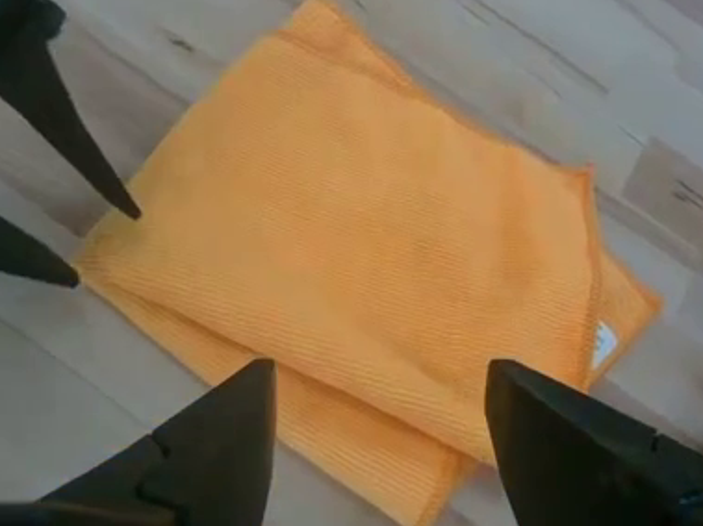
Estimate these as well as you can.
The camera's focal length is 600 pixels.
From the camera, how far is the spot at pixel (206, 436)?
About 73 mm from the camera.
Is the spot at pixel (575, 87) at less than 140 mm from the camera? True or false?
False.
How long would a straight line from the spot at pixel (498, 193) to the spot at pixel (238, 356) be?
Approximately 141 mm.
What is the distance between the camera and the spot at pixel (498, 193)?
285 mm.
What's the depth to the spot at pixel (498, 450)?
The camera is 99 mm from the spot at pixel (498, 450).
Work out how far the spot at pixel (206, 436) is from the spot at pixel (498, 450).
My estimate is 50 mm.
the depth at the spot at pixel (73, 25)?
Its depth is about 276 mm.
